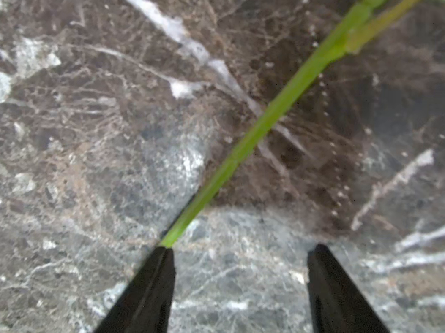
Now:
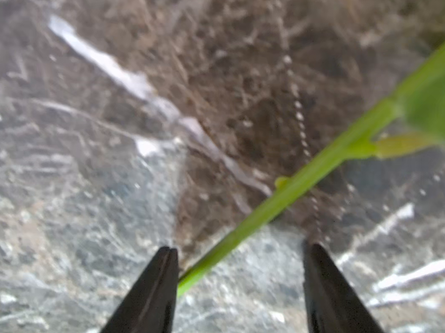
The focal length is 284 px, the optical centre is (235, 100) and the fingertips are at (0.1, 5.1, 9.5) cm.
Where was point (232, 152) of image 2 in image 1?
[254, 93]
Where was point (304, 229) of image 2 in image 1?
[323, 177]
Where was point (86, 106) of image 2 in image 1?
[131, 50]
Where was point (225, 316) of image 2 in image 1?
[245, 273]
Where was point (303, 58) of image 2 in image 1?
out of view
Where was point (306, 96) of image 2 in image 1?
[322, 36]
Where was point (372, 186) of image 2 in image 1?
[389, 130]
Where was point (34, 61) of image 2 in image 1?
[92, 10]
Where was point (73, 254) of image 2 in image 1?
[109, 199]
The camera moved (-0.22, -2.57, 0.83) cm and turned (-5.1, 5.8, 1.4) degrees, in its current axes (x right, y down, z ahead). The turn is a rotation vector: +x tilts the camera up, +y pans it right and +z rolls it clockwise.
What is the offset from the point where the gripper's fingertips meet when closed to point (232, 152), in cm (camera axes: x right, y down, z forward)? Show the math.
In image 1: (254, 93)
Lens distortion: small
Without the rotation = (254, 93) rotated by (5.1, -5.8, -1.4) degrees = (225, 67)
Disparity in y = 67 - 152 = -85 px
Pixels from centre = 67 - 100 = -33 px
Depth = (focal length * move down - pixels from centre * move ahead) / disparity = (284 * (-2.57) - (-33) * 0.83) / (-85) = (-729.88 - (-27.39)) / (-85) = -702.49 / (-85) = 8.3 cm
Right of the camera = (x - centre x) * depth / focal length = (232 - 235) * 8.3 / 284 = -0.1 cm
Down from the camera = (y - centre y) * depth / focal length = (152 - 100) * 8.3 / 284 = 1.5 cm
Offset = (right, down, depth) - fingertips = (-0.1, 1.5, 8.3) - (0.1, 5.1, 9.5) = (-0.2, -3.6, -1.2) cm
Between the fingers? no
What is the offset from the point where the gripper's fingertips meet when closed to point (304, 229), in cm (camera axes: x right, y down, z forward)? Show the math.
In image 1: (323, 177)
Lens distortion: small
Without the rotation = (323, 177) rotated by (5.1, -5.8, -1.4) degrees = (292, 147)
Disparity in y = 147 - 229 = -82 px
Pixels from centre = 147 - 100 = 47 px
Depth = (focal length * move down - pixels from centre * move ahead) / disparity = (284 * (-2.57) - 47 * 0.83) / (-82) = (-729.88 - 39.01) / (-82) = -768.89 / (-82) = 9.4 cm
Right of the camera ≈ 2.3 cm
Down from the camera ≈ 4.0 cm
Offset = (right, down, depth) - fingertips = (2.3, 4.0, 9.4) - (0.1, 5.1, 9.5) = (2.2, -1.1, -0.1) cm
Between the fingers? maybe
